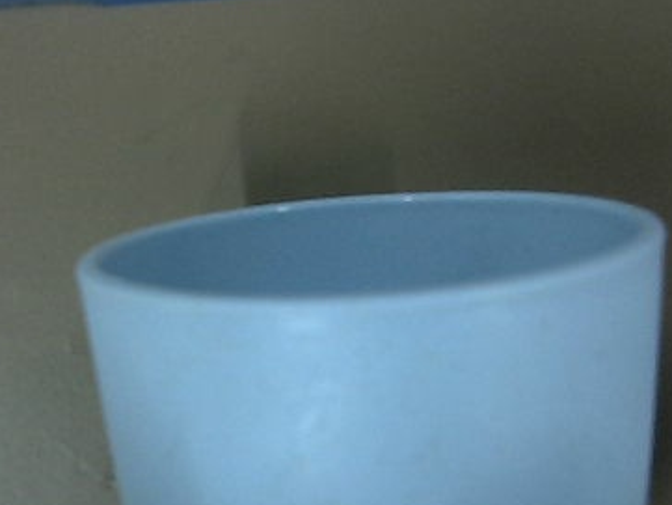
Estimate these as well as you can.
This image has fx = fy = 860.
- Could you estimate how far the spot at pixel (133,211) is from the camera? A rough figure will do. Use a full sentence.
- The distance between the camera and the spot at pixel (133,211) comes out to 16 centimetres.
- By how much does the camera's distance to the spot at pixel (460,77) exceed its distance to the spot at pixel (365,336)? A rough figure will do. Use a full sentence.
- Taking the spot at pixel (365,336) as the reference, the spot at pixel (460,77) is farther away by 7 centimetres.
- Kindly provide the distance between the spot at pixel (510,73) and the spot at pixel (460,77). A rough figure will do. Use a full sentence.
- The straight-line distance between the spot at pixel (510,73) and the spot at pixel (460,77) is 1 centimetre.
